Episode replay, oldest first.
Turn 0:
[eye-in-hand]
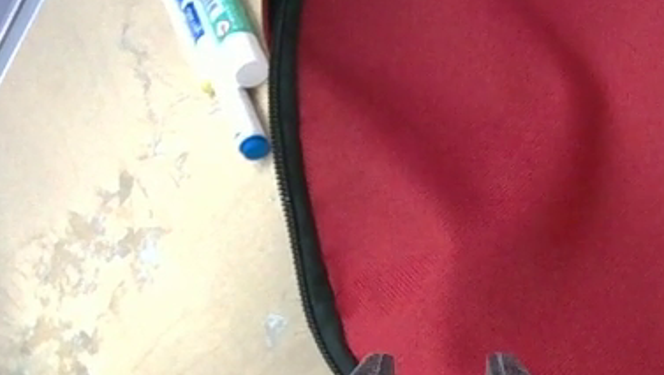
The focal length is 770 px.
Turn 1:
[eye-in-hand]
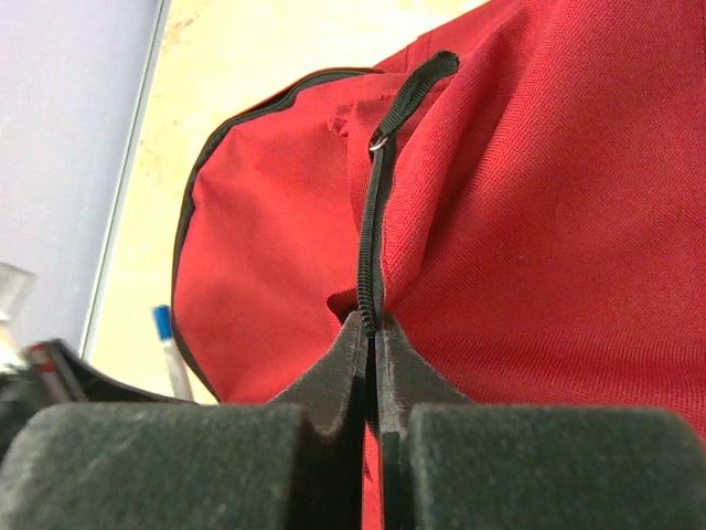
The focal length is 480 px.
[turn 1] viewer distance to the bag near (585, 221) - 18.6 centimeters
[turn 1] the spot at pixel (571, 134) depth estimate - 18.0 centimeters
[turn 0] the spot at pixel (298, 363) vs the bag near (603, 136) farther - The spot at pixel (298, 363)
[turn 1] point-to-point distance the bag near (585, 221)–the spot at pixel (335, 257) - 14.3 centimeters
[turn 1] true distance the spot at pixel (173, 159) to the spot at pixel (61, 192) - 19.3 centimeters
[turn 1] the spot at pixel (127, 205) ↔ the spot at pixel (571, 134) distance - 57.8 centimeters
